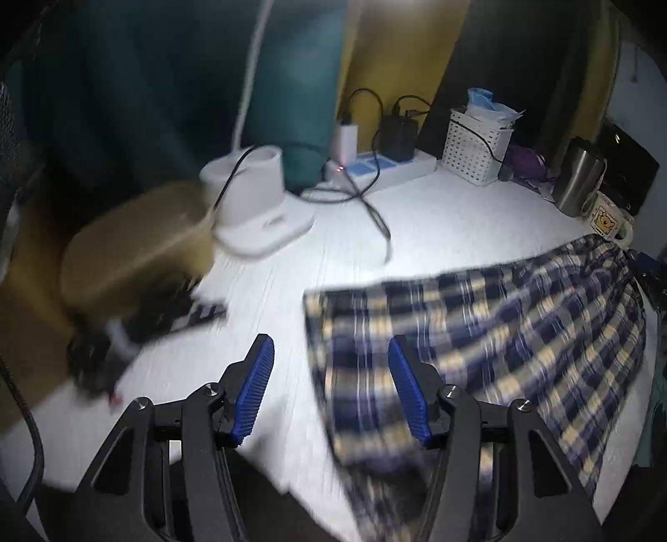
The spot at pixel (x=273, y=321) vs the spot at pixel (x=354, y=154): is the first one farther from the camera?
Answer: no
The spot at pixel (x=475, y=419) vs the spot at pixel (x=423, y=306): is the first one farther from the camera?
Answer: no
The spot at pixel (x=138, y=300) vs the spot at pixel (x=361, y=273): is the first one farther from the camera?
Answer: no
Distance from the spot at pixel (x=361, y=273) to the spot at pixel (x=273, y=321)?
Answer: 90 millimeters
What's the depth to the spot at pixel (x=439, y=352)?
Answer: 174 millimeters
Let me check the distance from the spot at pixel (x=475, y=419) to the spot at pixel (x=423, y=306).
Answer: 144 millimeters
